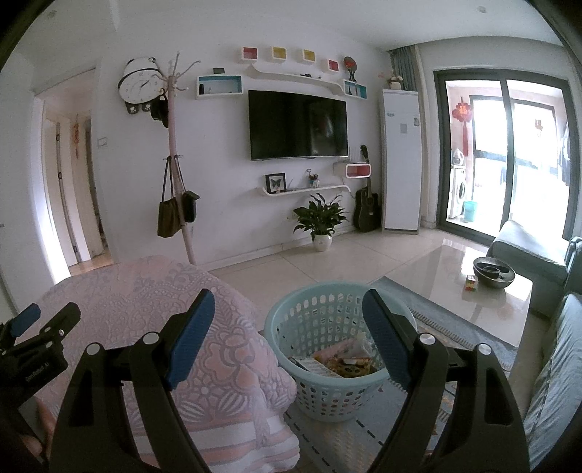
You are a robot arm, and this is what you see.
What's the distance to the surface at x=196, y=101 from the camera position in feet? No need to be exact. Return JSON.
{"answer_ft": 5}

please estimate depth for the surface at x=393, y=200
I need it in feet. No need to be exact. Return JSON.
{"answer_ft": 8}

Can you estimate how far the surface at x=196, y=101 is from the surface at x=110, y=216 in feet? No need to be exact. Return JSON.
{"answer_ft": 4}

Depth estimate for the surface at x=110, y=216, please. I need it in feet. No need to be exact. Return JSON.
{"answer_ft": 4}

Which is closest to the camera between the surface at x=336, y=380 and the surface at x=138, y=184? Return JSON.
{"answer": "surface at x=336, y=380"}

